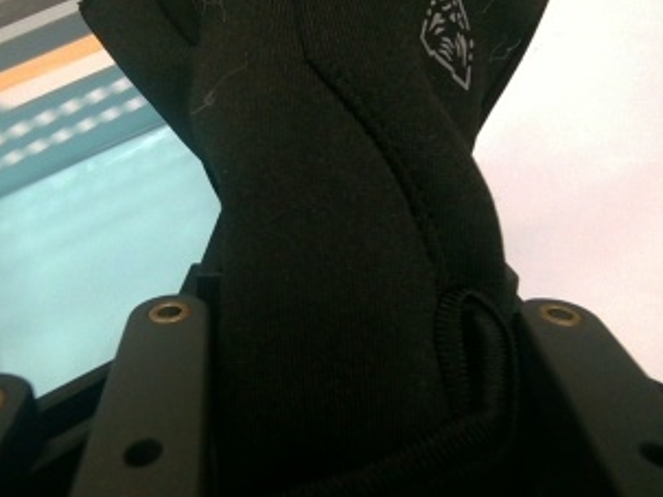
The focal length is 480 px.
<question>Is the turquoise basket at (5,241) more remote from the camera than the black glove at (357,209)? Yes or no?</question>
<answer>Yes.</answer>
